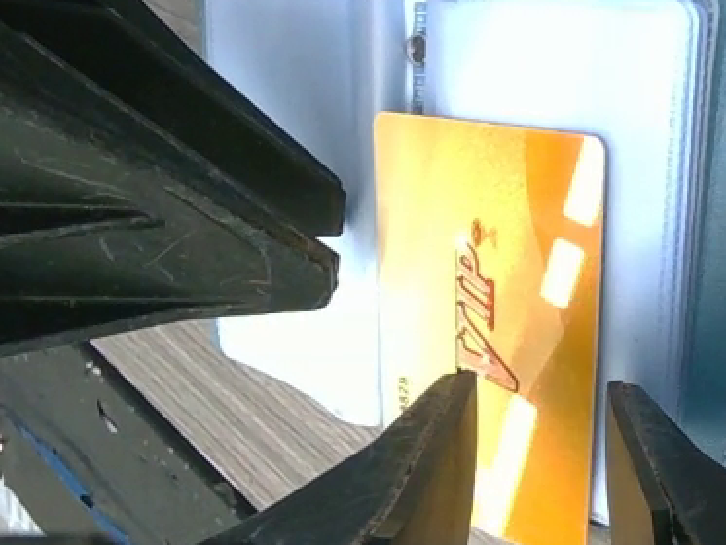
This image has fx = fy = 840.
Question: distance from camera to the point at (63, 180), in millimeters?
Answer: 156mm.

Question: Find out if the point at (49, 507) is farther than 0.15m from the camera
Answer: Yes.

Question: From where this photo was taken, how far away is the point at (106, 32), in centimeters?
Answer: 16.3cm.

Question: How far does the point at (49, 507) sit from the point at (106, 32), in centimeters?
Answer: 26.4cm.

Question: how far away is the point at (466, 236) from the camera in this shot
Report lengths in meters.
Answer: 0.161m.

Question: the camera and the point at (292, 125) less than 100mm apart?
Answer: No.

